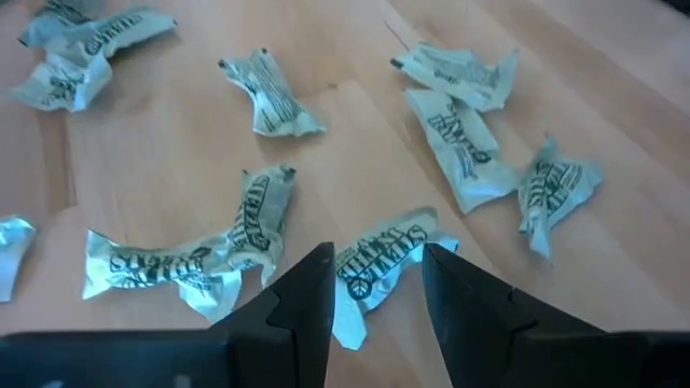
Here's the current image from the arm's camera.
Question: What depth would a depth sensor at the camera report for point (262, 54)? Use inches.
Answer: 6.5

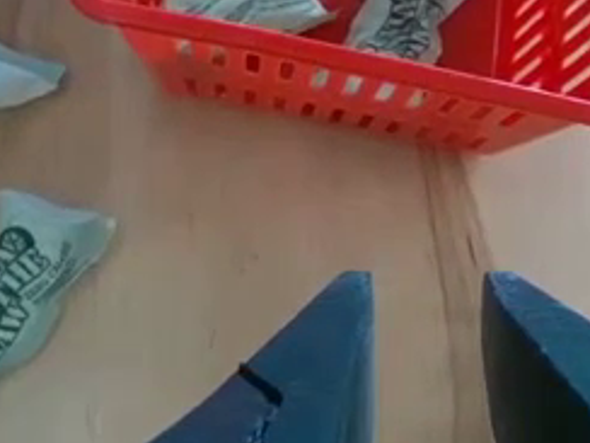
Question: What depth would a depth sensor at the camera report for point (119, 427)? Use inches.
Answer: 7.0

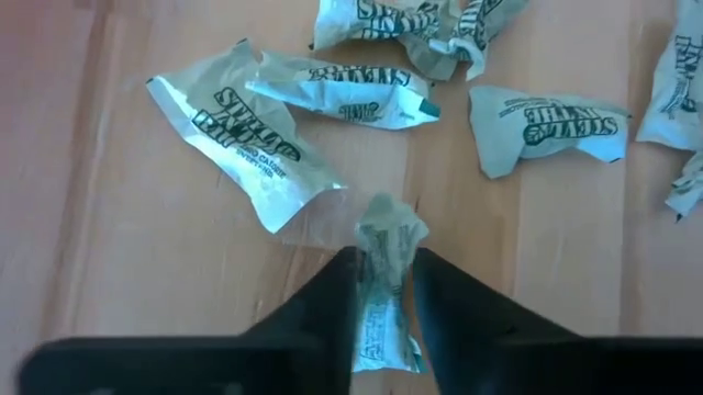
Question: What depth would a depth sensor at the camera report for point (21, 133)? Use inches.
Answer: 4.0

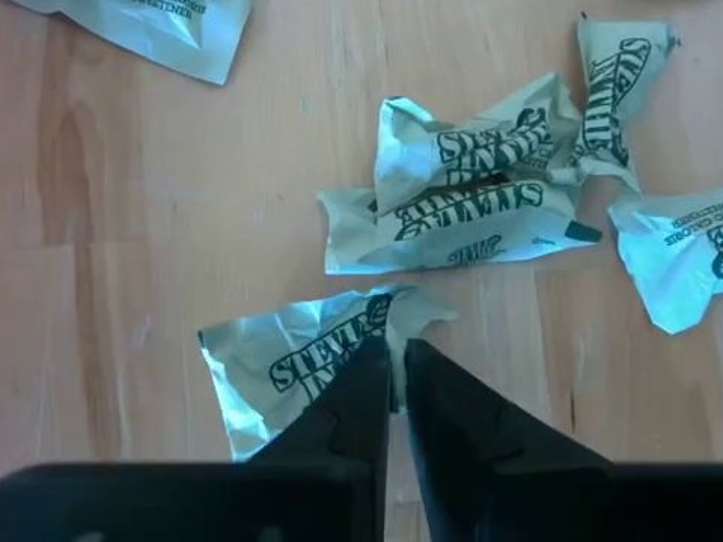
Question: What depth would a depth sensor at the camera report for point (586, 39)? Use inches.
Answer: 4.6

